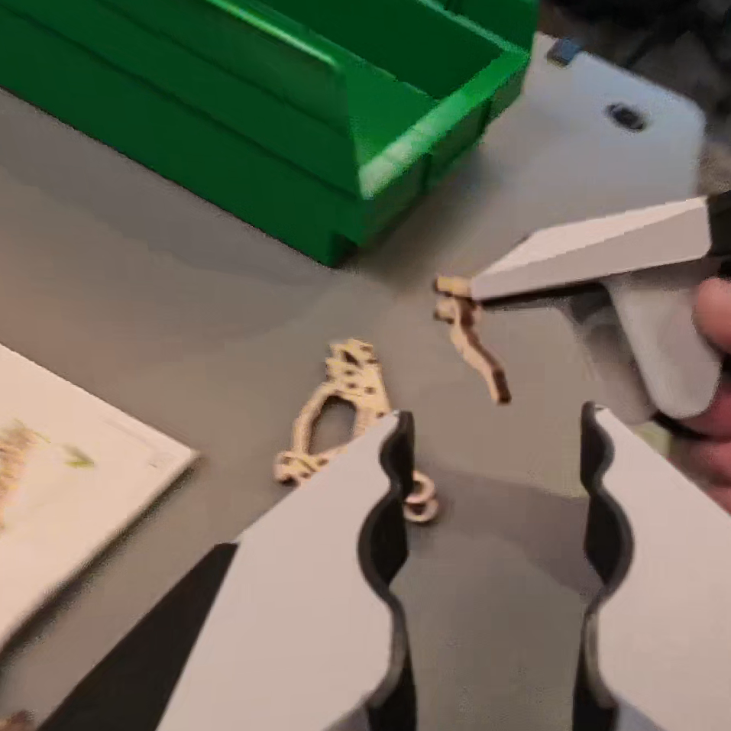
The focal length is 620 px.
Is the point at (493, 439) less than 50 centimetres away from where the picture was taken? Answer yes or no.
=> Yes
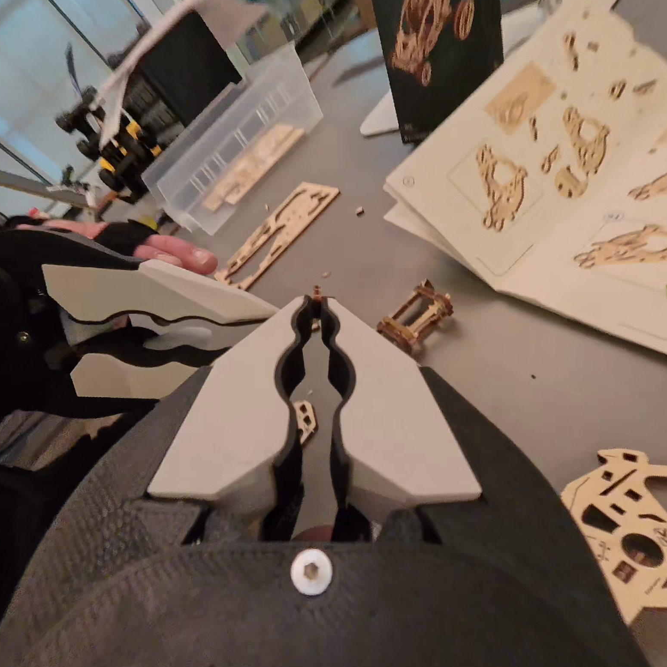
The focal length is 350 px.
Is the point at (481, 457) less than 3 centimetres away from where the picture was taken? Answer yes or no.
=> No
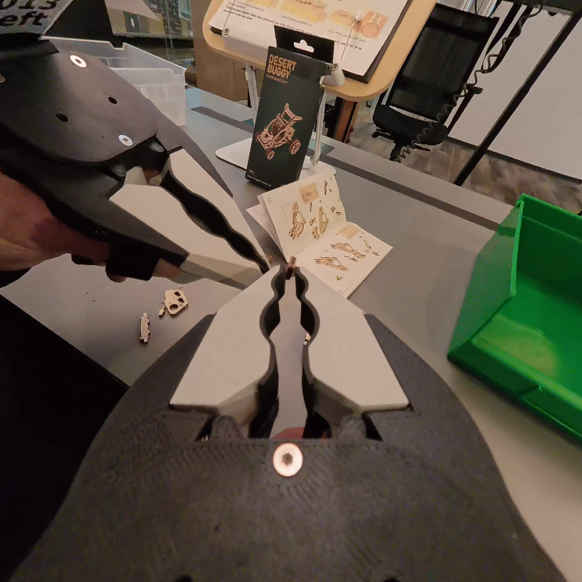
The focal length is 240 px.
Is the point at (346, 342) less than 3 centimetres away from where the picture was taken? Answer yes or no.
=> No
